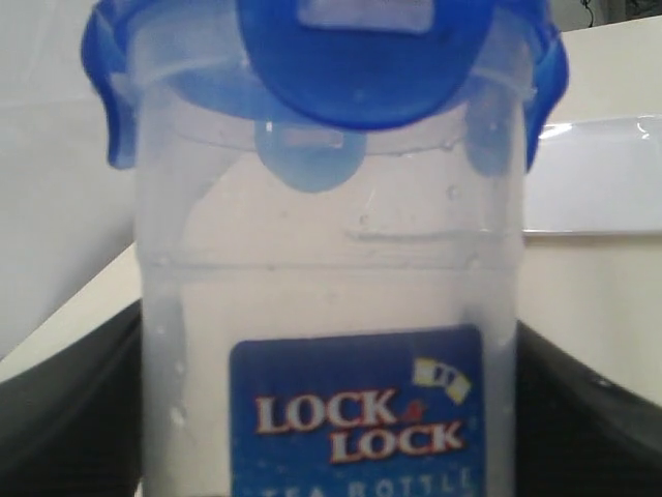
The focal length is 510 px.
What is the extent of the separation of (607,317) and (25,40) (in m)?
0.511

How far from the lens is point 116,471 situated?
0.288 ft

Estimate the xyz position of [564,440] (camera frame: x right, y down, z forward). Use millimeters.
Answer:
(35, 32, 76)

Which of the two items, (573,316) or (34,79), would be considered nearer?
(573,316)

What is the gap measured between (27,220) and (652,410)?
0.492m

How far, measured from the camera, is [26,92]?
461mm

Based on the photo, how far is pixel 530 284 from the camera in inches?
12.65

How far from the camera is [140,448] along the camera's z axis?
0.097 meters

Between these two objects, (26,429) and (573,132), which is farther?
(573,132)

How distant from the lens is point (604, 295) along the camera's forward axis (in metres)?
0.296

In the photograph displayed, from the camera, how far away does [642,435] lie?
2.56 inches

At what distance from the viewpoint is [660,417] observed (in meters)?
0.072

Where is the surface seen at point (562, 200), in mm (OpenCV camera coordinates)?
(176, -19, 388)

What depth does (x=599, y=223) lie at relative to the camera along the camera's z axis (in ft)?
1.151

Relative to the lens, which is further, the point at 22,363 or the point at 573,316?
the point at 22,363

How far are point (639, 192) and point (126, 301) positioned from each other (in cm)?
41.3

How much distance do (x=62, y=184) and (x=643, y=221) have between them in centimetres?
48.6
